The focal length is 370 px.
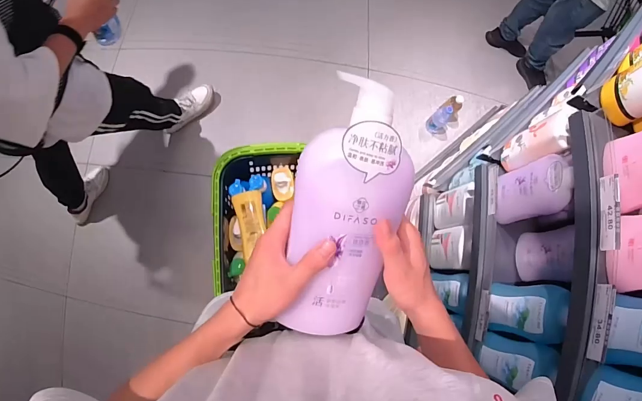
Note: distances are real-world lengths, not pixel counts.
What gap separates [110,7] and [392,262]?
68.2cm

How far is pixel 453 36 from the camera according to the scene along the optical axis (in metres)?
1.75

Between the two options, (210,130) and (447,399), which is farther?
(210,130)

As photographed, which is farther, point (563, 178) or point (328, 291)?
point (563, 178)

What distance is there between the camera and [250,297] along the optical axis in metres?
0.34

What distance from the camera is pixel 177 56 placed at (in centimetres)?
161.6

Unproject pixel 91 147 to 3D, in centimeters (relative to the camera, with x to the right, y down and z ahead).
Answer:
(-97.4, -24.5, 135.5)

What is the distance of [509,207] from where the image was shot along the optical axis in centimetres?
67.7

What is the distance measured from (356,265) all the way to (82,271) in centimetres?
137.0

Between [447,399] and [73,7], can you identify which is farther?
[73,7]

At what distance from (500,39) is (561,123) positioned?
1.46 metres

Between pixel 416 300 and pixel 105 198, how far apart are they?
139.6cm

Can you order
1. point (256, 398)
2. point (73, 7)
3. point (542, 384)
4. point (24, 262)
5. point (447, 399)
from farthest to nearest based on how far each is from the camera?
point (24, 262) > point (73, 7) > point (542, 384) > point (256, 398) > point (447, 399)

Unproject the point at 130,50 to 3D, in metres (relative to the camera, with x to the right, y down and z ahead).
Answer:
(-0.894, -0.748, 1.516)

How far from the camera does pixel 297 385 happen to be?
11.16 inches

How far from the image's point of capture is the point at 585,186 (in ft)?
1.41

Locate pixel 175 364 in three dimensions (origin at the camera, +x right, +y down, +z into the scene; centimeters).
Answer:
(-14.5, 16.8, 33.0)

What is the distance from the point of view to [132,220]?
4.355ft

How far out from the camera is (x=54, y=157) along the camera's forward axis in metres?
1.01

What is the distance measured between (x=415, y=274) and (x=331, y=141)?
0.485 ft

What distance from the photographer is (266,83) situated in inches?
61.32

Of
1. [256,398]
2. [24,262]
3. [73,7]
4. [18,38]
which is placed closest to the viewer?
[256,398]

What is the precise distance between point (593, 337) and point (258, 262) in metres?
0.45
